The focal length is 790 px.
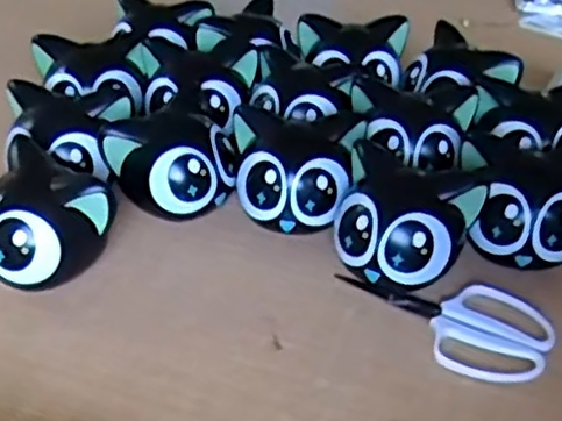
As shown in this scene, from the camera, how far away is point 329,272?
0.60m

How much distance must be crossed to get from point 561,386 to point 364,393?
0.427ft

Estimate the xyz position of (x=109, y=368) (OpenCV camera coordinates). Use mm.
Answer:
(-113, 104, 524)

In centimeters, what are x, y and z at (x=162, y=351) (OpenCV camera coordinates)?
(-8.1, 9.6, 53.8)

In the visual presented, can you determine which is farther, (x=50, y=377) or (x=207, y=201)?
(x=207, y=201)

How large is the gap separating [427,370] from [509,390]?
53 mm

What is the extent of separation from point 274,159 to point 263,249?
7.5cm

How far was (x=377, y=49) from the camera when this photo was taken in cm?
74.4

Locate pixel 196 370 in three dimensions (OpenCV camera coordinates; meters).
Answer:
(-0.056, 0.106, 0.525)

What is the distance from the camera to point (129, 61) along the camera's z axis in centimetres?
74.1

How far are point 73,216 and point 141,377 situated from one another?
12.3cm

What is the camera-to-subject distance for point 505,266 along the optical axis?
591mm

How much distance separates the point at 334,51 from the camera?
2.429 feet

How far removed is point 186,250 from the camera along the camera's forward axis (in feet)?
2.04

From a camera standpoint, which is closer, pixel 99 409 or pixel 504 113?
pixel 99 409

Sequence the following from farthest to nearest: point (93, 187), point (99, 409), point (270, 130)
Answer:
point (270, 130) → point (93, 187) → point (99, 409)

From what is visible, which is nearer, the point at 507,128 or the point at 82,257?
the point at 82,257

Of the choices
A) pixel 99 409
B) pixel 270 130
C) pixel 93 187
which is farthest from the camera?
pixel 270 130

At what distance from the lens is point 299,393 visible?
512mm

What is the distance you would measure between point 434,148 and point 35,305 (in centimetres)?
32.9

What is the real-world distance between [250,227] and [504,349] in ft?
0.71

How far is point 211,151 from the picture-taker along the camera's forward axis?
62.0 centimetres

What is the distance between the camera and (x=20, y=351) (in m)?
0.53
